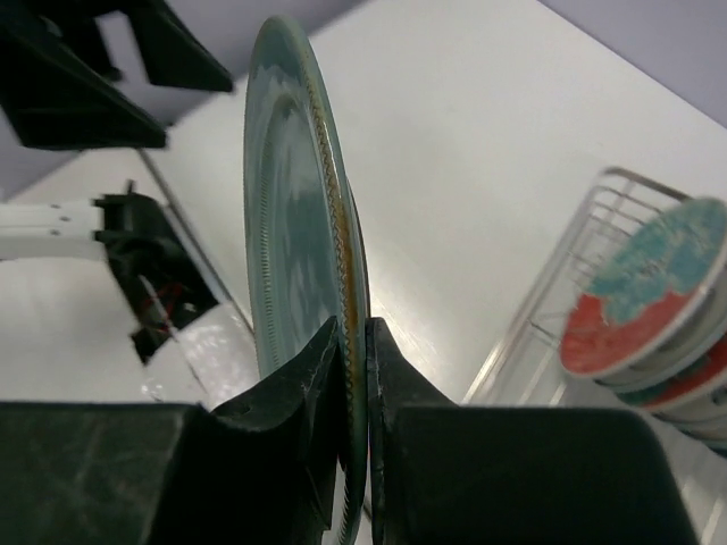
Find the depth of the surface at (x=427, y=82). No need to be exact.
Approx. 0.72 m.
Estimate how far from the lens the surface at (x=709, y=245) is. No need to be exact.
Approx. 0.38 m.
Give me the direct distance from the surface at (x=94, y=302) to the surface at (x=624, y=277). No need to be exact.
Approx. 0.72 m.
